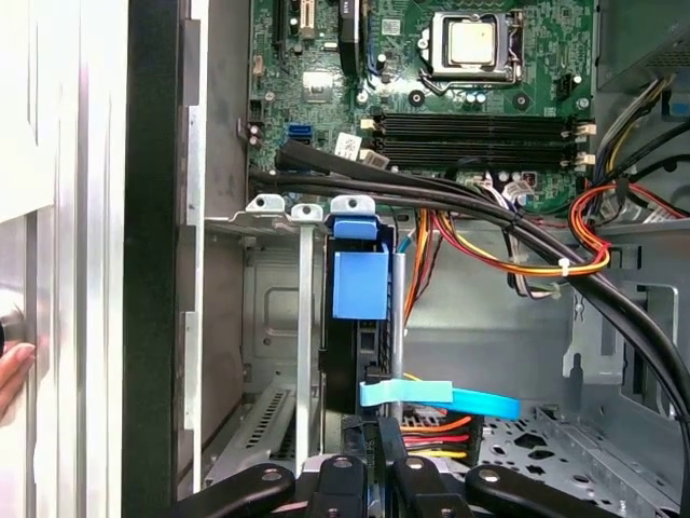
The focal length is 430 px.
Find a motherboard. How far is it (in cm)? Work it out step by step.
Pixel: (464, 91)
Edges: (249, 102), (591, 106)
Span in the image = √((591 − 249)² + (106 − 102)²) = 342 px
True span ≈ 24.3 cm
Distance from the camera = focal length × true span / span in the image = 430 × 24.3 / 342 = 30.6 cm
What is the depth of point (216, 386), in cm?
24.4
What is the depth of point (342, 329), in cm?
17.1
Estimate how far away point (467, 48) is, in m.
0.300
